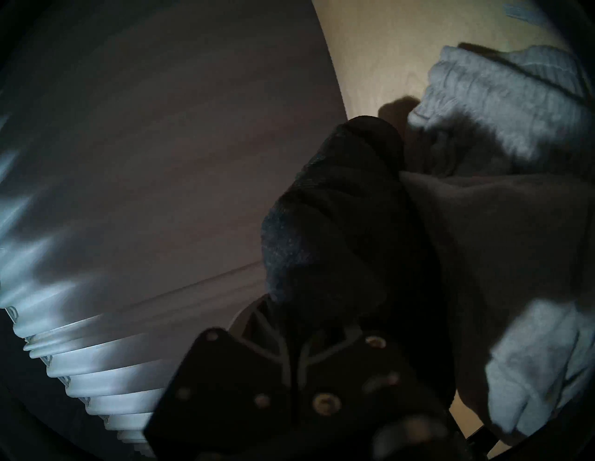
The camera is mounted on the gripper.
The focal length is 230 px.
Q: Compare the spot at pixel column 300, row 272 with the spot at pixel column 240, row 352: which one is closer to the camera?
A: The spot at pixel column 240, row 352
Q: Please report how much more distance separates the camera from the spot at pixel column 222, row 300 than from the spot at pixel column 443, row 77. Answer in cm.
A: 87.5 cm
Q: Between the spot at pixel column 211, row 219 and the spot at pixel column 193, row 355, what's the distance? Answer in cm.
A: 86.6 cm
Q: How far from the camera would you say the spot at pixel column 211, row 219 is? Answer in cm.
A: 87.7 cm
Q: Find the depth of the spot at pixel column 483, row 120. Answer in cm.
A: 10.1 cm
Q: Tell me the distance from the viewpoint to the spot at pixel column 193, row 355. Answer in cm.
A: 6.6 cm
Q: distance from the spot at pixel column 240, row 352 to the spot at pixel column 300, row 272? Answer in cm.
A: 4.2 cm
